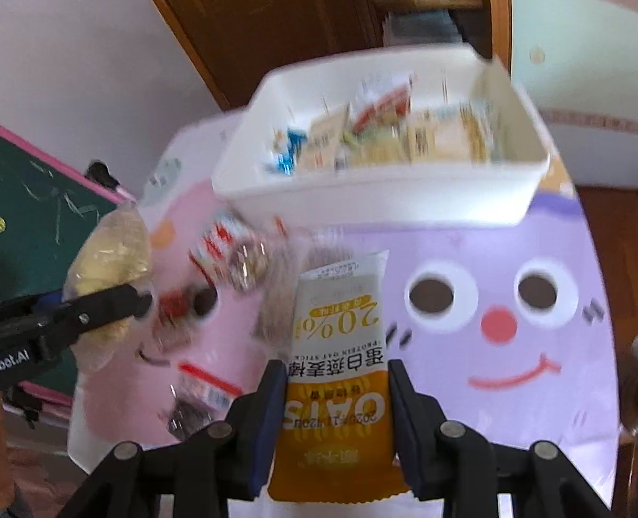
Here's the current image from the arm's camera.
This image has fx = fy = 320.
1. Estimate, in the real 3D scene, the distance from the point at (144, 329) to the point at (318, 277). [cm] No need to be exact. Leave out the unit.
32
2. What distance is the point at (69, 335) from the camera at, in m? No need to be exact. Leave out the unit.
0.11
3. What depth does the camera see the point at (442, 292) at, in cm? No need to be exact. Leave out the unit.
27
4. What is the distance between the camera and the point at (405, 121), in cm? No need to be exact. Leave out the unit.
36
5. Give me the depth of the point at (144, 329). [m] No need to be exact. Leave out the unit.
0.36
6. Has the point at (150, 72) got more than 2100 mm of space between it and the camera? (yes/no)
no
